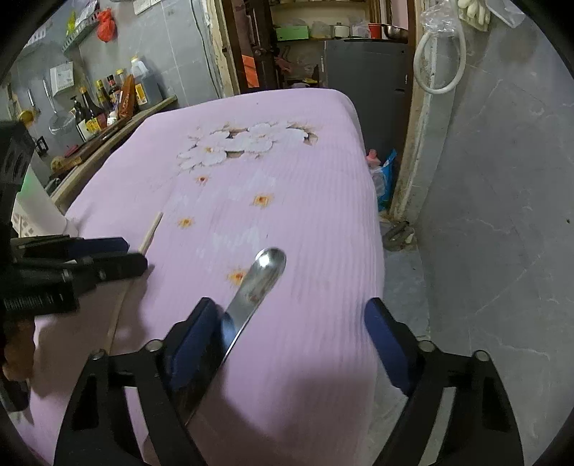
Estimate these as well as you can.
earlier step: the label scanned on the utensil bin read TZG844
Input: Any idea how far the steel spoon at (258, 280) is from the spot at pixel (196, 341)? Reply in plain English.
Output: Just about 2.1 inches.
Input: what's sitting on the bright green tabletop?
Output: the tabletop is actually pink, and it has a spoon and a thin pale stick on it.
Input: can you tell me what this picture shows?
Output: a gripper with black ridged fingers is over a pink table with a flower pattern, with a spoon and a thin pale stick lying on it and a cluttered kitchen area behind.
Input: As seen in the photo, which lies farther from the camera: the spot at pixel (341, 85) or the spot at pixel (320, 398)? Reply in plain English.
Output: I'd go with the spot at pixel (341, 85).
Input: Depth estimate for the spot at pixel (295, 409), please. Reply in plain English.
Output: 3.1 inches or so.
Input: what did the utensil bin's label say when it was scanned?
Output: it read TZG844
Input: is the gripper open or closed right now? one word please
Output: open
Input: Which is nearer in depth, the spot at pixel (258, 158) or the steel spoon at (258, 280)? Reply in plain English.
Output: The steel spoon at (258, 280) is in front.
